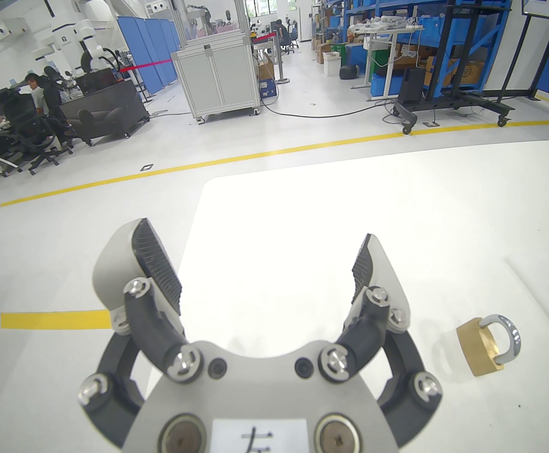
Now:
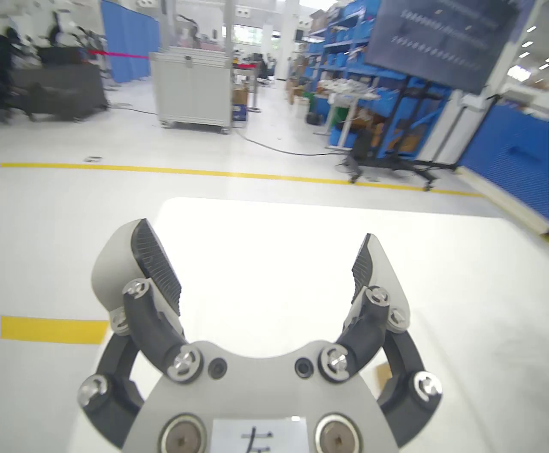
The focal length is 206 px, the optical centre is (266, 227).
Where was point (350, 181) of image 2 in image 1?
[403, 132]
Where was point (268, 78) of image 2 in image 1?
[292, 43]
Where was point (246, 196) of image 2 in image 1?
[287, 172]
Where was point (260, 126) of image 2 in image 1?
[291, 97]
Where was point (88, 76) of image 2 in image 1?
[125, 93]
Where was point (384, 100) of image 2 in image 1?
[428, 29]
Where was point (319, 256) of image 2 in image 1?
[371, 211]
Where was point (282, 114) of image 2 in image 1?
[313, 77]
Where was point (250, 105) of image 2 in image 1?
[277, 77]
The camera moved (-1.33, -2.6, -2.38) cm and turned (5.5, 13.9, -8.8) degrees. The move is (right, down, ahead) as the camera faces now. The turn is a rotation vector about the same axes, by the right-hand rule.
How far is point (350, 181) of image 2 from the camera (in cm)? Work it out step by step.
Match in image 1: (403, 132)
Lens distortion: small
Corrected for the turn = (403, 132) rotated by (-5.5, -13.9, 8.8) degrees = (346, 180)
Parallax in x = 346 - 350 = -4 px, too small to triangulate
Depth by eye: about 223.5 cm
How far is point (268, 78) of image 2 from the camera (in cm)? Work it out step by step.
Match in image 1: (292, 43)
Lens distortion: too large to triangulate
Depth by eye: about 650.1 cm
